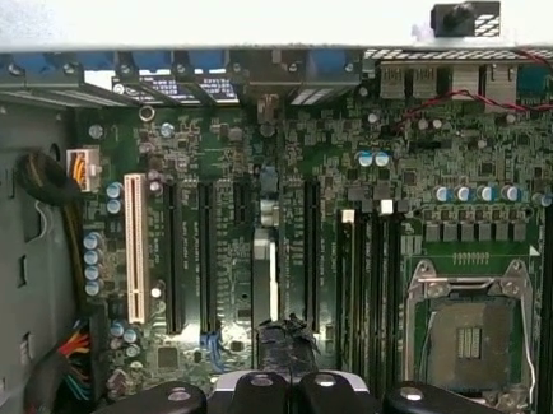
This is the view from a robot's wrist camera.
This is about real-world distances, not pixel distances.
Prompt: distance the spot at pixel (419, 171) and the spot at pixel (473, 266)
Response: 2.6 inches

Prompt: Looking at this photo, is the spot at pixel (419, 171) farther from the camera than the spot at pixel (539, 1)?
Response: yep

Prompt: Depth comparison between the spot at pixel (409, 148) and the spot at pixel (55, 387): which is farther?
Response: the spot at pixel (409, 148)

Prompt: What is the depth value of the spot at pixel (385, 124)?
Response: 11.5 inches

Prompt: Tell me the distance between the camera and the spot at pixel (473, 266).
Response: 12.0 inches

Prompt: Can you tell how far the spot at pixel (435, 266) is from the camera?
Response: 11.9 inches

